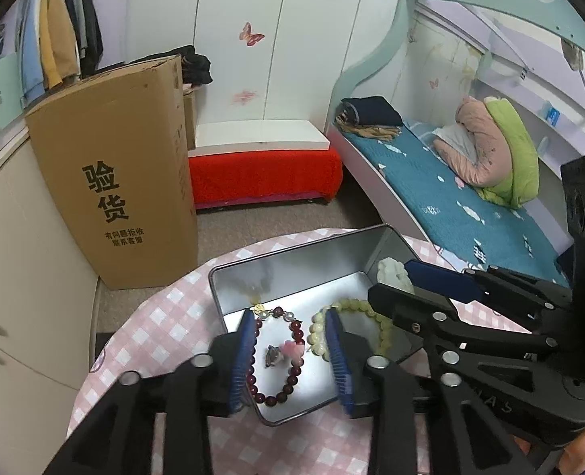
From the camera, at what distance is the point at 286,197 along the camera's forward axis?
51.68 inches

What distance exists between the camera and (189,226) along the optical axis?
0.882 m

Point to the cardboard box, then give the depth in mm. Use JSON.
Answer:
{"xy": [129, 176], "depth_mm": 582}

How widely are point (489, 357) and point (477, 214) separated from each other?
1.184 meters

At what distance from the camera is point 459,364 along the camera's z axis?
0.066 m

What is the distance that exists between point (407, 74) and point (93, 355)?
2.232 metres

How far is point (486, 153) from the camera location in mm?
981

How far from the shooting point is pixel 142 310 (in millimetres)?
180

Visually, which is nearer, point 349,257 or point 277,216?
point 349,257

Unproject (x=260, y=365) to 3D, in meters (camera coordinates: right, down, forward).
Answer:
(-0.024, 0.094, 0.165)

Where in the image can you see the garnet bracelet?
[286, 357]

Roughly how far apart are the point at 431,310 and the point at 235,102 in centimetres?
138.5

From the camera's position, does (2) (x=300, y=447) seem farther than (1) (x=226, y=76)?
No

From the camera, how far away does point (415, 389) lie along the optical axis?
0.062 metres

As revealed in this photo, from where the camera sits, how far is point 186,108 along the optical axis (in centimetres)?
84.9

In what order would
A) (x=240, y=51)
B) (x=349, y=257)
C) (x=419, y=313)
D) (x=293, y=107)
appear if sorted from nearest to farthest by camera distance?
(x=419, y=313) < (x=349, y=257) < (x=240, y=51) < (x=293, y=107)

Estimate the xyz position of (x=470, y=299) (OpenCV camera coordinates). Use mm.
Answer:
(113, 38, 125)

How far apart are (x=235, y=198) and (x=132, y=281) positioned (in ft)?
2.082

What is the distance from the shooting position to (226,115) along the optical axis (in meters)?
1.228
